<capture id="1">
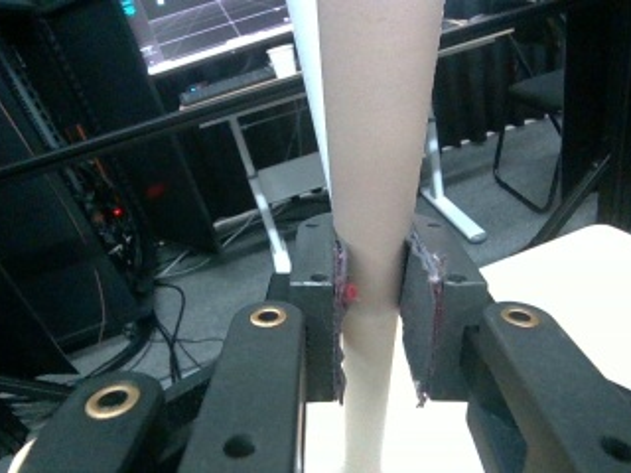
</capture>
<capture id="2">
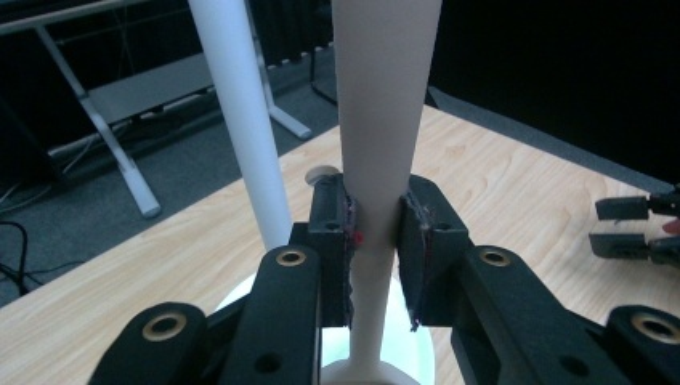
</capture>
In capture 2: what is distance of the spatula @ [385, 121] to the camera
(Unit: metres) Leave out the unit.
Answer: 0.07
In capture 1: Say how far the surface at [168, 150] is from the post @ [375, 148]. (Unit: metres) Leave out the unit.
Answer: 1.66
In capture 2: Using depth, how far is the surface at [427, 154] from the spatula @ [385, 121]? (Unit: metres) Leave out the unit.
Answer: 0.46
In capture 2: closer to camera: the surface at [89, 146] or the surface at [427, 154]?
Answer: surface at [427, 154]
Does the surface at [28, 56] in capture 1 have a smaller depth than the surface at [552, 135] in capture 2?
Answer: No
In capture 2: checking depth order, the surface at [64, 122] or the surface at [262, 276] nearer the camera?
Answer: surface at [262, 276]
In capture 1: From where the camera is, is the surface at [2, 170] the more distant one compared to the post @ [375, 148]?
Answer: Yes
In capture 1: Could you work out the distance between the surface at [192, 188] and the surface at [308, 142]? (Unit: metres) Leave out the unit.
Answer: 0.52
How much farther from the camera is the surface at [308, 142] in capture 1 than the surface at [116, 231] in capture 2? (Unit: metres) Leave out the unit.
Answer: 0.57
